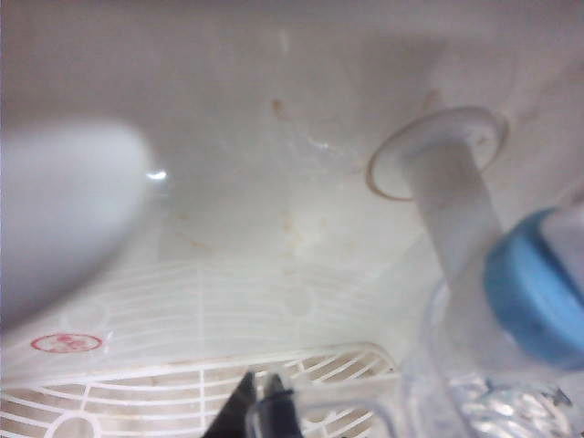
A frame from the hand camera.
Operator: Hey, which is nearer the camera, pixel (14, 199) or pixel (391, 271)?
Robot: Pixel (14, 199)
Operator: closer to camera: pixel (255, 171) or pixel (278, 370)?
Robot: Pixel (255, 171)
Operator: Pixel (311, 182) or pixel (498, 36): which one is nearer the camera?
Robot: Pixel (498, 36)
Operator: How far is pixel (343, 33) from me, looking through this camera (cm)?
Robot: 6.7 cm
